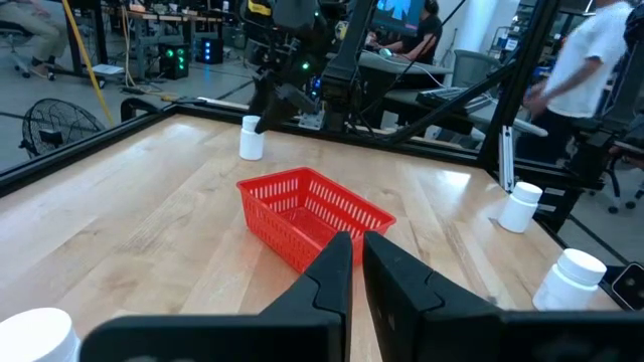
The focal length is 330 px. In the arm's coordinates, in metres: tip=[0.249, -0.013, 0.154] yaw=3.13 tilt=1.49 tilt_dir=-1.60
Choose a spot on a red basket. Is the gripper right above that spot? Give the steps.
Red basket: pixel (300, 207)
Going straight down, the gripper lands: below the picture
Offset right in the picture ~ -0.017 m
Offset up in the picture ~ 0.303 m
Picture right, in the arm's axes = (cos(yaw), sin(yaw)) = (cos(3.13), sin(3.13)) = (-1.000, 0.012)
Picture up, in the arm's axes = (-sin(yaw), cos(yaw)) = (-0.012, -1.000)
Move = offset right * picture right + offset up * picture up = -0.017 * (-1.000, 0.012) + 0.303 * (-0.012, -1.000) = (0.013, -0.303) m
Goal = tip + move = (0.249, -0.013) + (0.013, -0.303) = (0.262, -0.316) m
Length of the move = sqrt(0.013**2 + (-0.303)**2) = 0.303 m
Lined up (within 0.02 m)? 0.303 >= 0.02, so no
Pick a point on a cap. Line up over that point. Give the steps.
Cap: pixel (582, 266)
Going straight down, the gripper lands: below the picture
Offset right in the picture ~ 0.254 m
Offset up in the picture ~ 0.155 m
Picture right, in the arm's axes = (cos(yaw), sin(yaw)) = (cos(3.13), sin(3.13)) = (-1.000, 0.012)
Picture up, in the arm's axes = (-sin(yaw), cos(yaw)) = (-0.012, -1.000)
Move = offset right * picture right + offset up * picture up = 0.254 * (-1.000, 0.012) + 0.155 * (-0.012, -1.000) = (-0.256, -0.152) m
Goal = tip + move = (0.249, -0.013) + (-0.256, -0.152) = (-0.007, -0.165) m
Length of the move = sqrt((-0.256)**2 + (-0.152)**2) = 0.298 m
Lined up before the move (within 0.02 m)? 0.298 >= 0.02, so no
